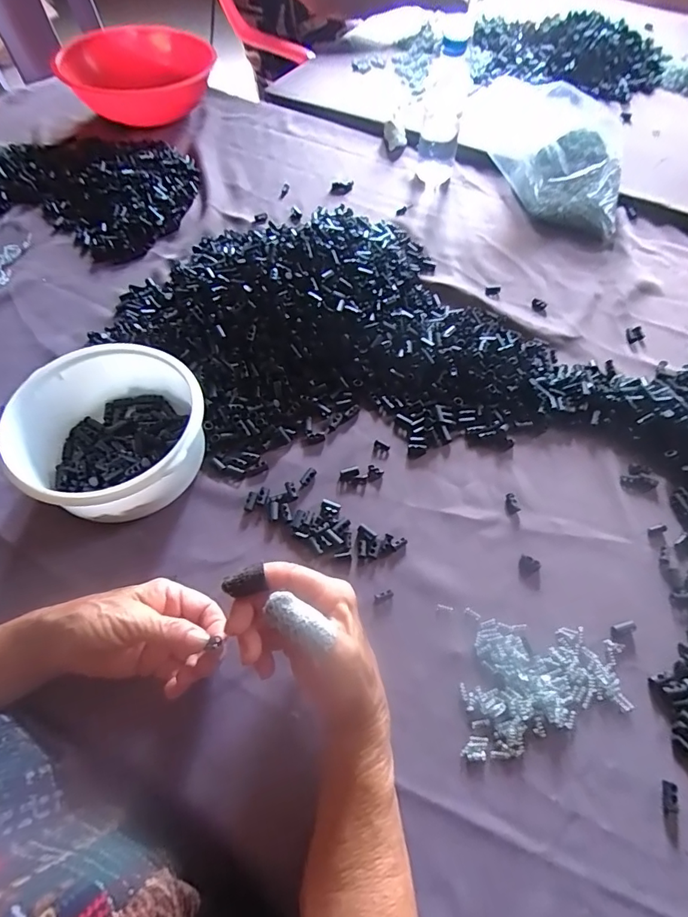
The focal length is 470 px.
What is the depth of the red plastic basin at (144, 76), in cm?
77.1
